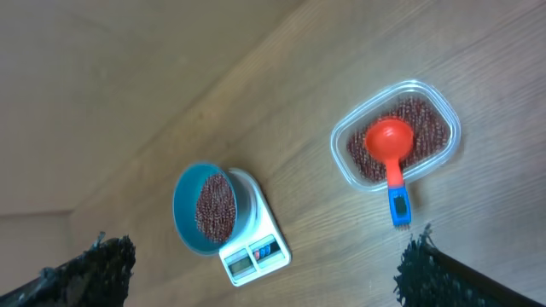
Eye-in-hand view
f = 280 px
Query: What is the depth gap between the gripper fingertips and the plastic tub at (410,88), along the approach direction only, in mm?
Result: 298 mm.
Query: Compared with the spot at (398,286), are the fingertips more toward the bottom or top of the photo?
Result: Top.
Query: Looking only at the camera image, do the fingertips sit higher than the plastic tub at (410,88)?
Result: No.
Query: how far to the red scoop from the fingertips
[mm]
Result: 343 mm.
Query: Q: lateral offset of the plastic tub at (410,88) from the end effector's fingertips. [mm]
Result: Right 184 mm.
